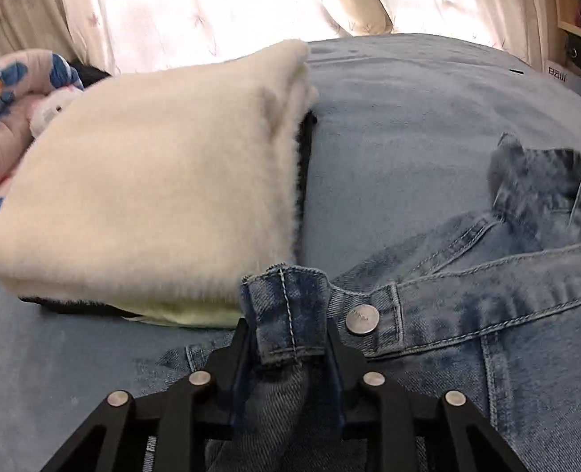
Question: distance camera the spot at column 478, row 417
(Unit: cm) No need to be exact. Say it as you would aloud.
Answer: Five centimetres.

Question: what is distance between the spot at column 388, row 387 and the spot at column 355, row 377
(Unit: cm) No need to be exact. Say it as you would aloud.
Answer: One centimetre.

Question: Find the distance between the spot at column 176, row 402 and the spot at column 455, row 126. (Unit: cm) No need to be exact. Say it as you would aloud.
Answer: Thirty-one centimetres.

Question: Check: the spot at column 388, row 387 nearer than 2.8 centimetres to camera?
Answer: No.

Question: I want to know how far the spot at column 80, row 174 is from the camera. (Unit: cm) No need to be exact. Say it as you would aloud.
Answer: Fourteen centimetres.

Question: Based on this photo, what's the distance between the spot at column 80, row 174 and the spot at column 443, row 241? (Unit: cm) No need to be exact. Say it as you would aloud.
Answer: Twenty-three centimetres.

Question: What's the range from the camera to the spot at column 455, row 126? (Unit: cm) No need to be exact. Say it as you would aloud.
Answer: Twenty-three centimetres.

